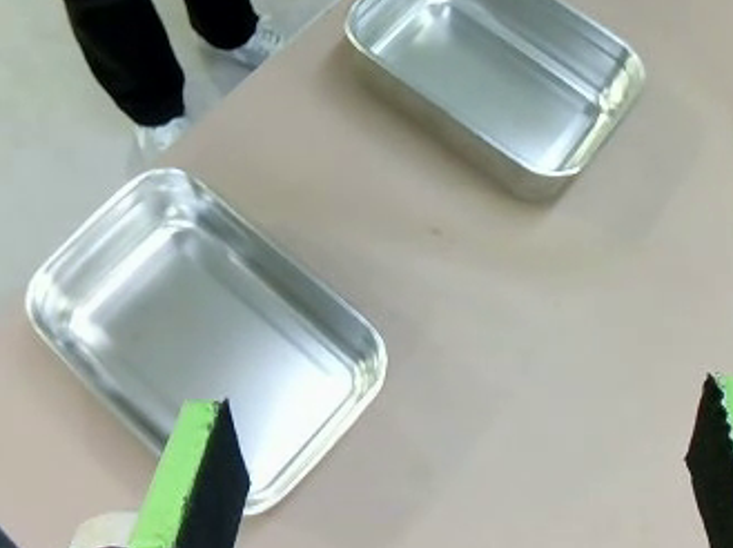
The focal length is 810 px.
1. quick q: the surface at column 526, row 361 under 20 cm from the cam? Format: JSON
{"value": false}
2. The surface at column 32, row 468 — depth in centimeters? No need to be exact. Format: JSON
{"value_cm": 45}
3. Which is the more distant of the surface at column 81, row 419 and the surface at column 36, row 21? Format: JSON
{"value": "surface at column 36, row 21"}
4. Which has the larger distance to the camera, the surface at column 116, row 426 or the surface at column 65, row 61? Format: JSON
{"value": "surface at column 65, row 61"}
5. Tell me the distance from the viewpoint to the surface at column 584, row 25. Use centimeters. No need to be exact. Format: JSON
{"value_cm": 52}
